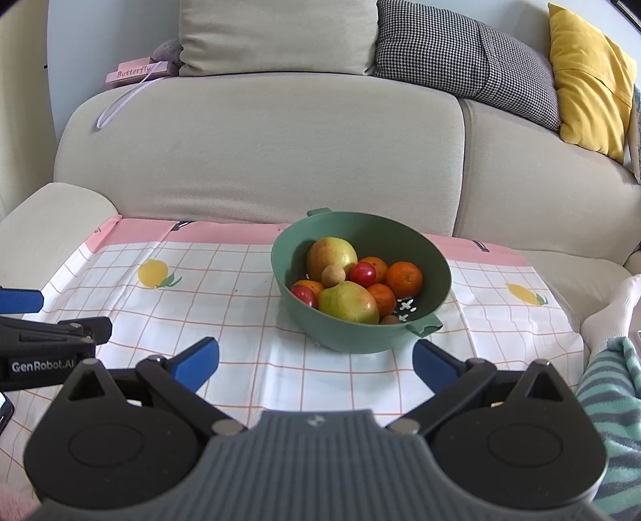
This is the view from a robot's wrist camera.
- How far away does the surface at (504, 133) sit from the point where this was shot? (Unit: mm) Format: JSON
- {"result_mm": 497}
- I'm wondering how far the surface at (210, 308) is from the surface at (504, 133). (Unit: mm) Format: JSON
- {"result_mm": 642}
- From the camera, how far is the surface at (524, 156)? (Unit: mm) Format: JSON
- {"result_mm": 504}
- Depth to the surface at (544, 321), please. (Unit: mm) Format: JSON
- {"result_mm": 354}
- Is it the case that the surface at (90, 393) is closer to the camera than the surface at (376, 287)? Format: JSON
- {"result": true}
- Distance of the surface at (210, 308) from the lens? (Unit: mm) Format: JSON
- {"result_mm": 344}
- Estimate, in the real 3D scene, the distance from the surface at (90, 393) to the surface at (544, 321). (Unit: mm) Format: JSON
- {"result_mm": 505}
